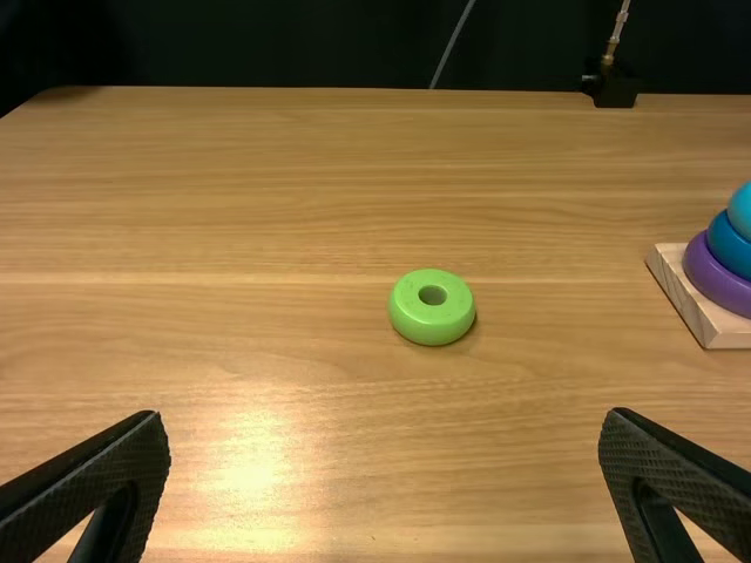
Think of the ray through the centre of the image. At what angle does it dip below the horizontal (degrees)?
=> 43
